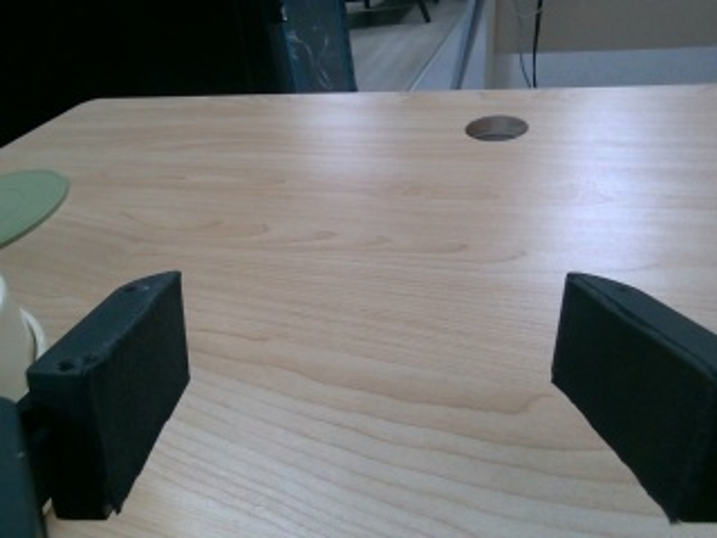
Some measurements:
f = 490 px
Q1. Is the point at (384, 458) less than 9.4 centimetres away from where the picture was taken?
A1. Nope.

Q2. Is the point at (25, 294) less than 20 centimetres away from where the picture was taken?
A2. Nope.

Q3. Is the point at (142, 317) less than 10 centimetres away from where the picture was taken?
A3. Yep.

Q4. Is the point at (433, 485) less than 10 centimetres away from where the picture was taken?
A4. Nope.

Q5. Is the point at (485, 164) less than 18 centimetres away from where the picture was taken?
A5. Nope.

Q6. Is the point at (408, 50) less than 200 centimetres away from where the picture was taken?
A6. Nope.

